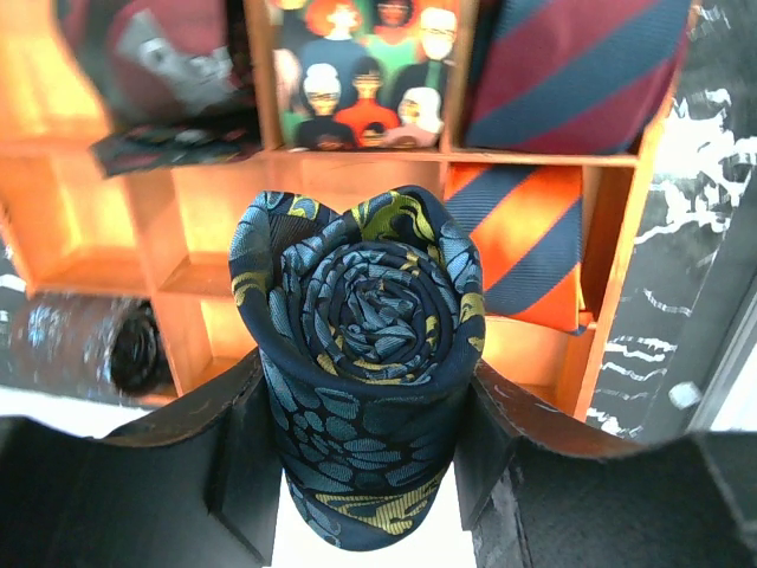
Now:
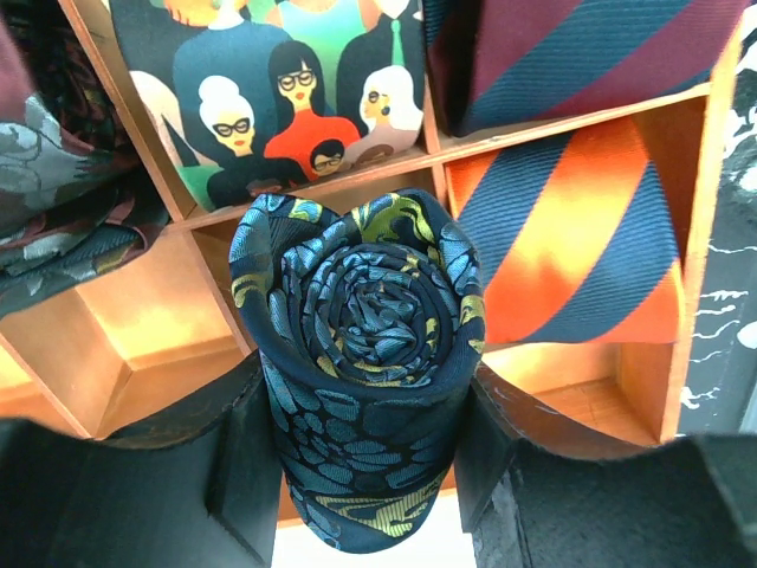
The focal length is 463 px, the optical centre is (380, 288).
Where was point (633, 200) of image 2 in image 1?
[562, 218]
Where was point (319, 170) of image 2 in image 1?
[366, 141]
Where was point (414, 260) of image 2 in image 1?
moved
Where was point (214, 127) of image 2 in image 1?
[308, 93]
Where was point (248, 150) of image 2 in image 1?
[327, 113]
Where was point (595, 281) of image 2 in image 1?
[524, 265]
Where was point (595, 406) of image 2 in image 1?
hidden
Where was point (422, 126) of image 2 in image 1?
[440, 132]
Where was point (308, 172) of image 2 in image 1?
[357, 140]
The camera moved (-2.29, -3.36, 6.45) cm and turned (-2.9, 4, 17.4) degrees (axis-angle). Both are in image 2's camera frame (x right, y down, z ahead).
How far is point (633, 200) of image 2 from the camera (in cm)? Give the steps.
Match in image 1: (562, 218)
Lens distortion: small
Without the rotation = (562, 218) rotated by (2.9, -4, -17.4) degrees = (496, 150)
Parallax in x = 496 − 633 = -137 px
Pixels from centre = 496 − 380 = 116 px
Depth = (focal length × move right − pixels from centre × move ahead) ÷ parallax = (463 × (-2.29) − 116 × 6.45) ÷ (-137) = (-1060.27 − 748.2) ÷ (-137) = -1808.47 ÷ (-137) = 13.2 cm
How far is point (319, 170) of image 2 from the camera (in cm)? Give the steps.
Match in image 1: (366, 141)
Lens distortion: small
Without the rotation = (366, 141) rotated by (2.9, -4, -17.4) degrees = (285, 130)
Parallax in y = 130 − 170 = -40 px
Pixels from centre = 130 − 288 = -158 px
Depth = (focal length × move down − pixels from centre × move ahead) ÷ parallax = (463 × (-3.36) − (-158) × 6.45) ÷ (-40) = (-1555.68 − (-1019.1)) ÷ (-40) = -536.58 ÷ (-40) = 13.4 cm
